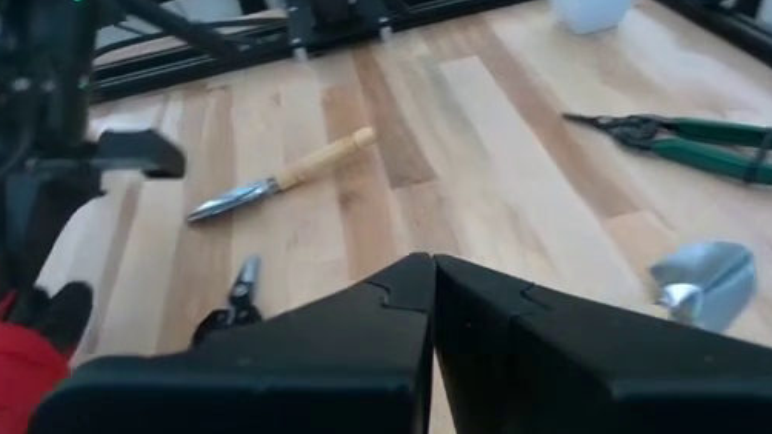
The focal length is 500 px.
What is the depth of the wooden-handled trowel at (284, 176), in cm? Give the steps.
Real size ≈ 17.1 cm
Edge pixels: (189, 222), (374, 135)
Size in pixels = √((374 − 189)² + (222 − 135)²) = 204 px
Depth = focal length × real size ÷ size in pixels = 500 × 17.1 ÷ 204 = 41.9 cm
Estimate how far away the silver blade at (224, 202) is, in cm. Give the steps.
Real size ≈ 7.5 cm
Edge pixels: (188, 217), (273, 182)
Size in pixels = √((273 − 188)² + (217 − 182)²) = 92 px
Depth = focal length × real size ÷ size in pixels = 500 × 7.5 ÷ 92 = 40.8 cm
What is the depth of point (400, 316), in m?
0.06
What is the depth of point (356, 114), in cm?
49.6
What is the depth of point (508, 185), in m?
0.39
